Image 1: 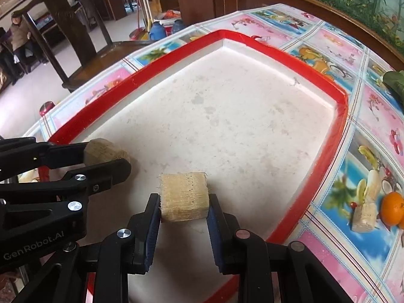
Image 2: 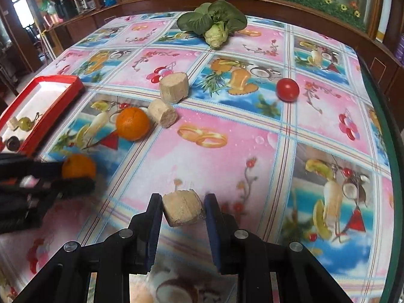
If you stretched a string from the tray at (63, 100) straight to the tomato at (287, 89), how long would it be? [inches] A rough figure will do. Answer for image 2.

12

